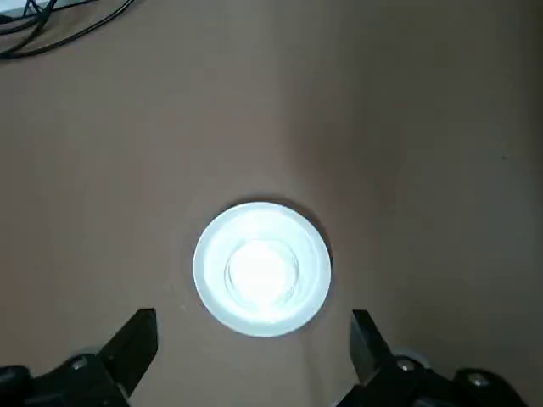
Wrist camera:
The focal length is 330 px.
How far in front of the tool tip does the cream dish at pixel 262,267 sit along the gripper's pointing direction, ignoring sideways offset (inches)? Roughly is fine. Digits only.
11
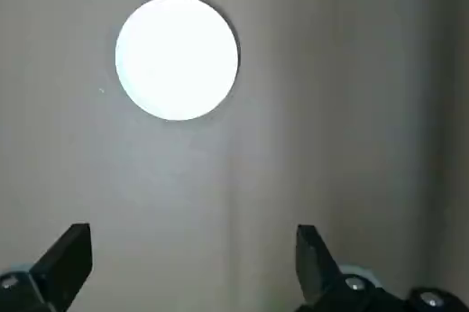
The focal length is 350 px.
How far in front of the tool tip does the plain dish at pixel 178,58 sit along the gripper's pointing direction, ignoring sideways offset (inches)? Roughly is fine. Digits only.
15
